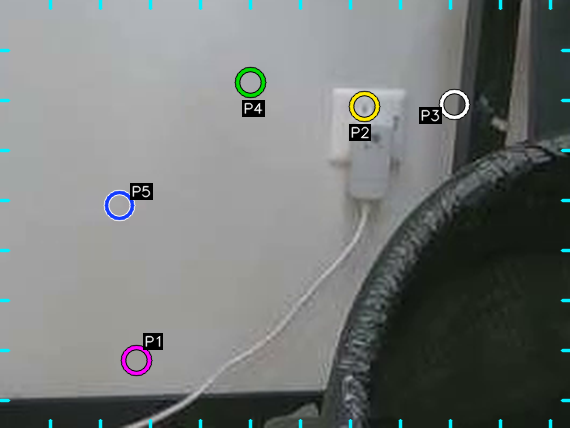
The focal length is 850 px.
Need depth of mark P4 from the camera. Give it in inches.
37.4 inches
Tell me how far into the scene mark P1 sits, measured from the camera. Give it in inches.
39.9 inches
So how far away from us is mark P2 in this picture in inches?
38.1 inches
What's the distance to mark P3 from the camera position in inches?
38.9 inches
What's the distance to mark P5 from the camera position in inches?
37.9 inches
